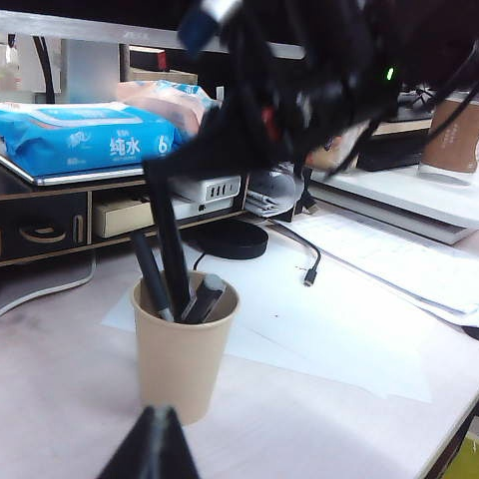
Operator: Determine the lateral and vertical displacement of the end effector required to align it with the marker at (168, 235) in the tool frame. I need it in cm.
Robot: left by 1.8 / down by 6.6
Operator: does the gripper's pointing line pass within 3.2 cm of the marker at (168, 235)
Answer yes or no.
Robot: No
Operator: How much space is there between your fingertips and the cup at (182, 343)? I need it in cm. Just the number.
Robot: 19.8
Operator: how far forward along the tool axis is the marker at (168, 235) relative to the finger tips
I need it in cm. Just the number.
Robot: 20.5
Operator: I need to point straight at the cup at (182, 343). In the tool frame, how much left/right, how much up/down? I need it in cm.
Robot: left by 0.8 / down by 12.0
